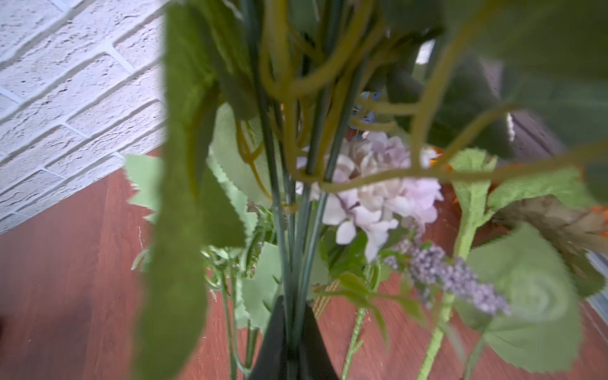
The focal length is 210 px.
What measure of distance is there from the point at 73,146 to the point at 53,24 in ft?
0.659

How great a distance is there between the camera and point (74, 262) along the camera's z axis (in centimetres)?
41.0

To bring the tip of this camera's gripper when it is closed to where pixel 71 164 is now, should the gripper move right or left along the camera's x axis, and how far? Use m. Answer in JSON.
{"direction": "left", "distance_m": 0.433}

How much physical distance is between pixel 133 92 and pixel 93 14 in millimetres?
103

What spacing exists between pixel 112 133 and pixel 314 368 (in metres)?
0.499

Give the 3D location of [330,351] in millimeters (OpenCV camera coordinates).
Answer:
(38, 161, 222)

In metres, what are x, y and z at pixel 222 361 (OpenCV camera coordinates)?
(-0.085, 0.195, 0.255)

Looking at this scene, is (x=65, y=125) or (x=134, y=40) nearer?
(x=134, y=40)

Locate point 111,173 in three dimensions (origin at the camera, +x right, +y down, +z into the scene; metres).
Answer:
(-0.402, -0.027, 0.471)

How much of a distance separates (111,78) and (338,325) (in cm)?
45.4

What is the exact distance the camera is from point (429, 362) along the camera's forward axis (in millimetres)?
193

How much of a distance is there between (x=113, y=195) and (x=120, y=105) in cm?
18.3

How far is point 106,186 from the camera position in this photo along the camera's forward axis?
1.514 feet

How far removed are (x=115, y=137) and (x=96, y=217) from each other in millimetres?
163

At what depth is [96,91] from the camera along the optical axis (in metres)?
0.336

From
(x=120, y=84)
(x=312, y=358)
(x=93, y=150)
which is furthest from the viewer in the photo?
(x=93, y=150)

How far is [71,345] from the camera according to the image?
1.117ft

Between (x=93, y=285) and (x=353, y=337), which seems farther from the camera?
(x=93, y=285)

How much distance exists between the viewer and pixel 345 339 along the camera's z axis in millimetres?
221

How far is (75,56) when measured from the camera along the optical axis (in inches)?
11.66

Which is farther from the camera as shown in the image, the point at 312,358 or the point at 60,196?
the point at 60,196

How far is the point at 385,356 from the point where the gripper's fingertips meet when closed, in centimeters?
17.5

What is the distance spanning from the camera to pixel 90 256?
0.399 metres

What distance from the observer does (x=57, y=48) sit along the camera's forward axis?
0.931 ft

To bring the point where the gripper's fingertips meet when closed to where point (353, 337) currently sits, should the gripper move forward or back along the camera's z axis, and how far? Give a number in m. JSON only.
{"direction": "forward", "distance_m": 0.118}

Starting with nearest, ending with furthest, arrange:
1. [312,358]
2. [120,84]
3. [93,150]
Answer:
[312,358]
[120,84]
[93,150]

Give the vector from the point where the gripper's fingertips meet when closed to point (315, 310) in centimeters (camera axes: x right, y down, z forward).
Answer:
(2.3, 7.4, 13.5)
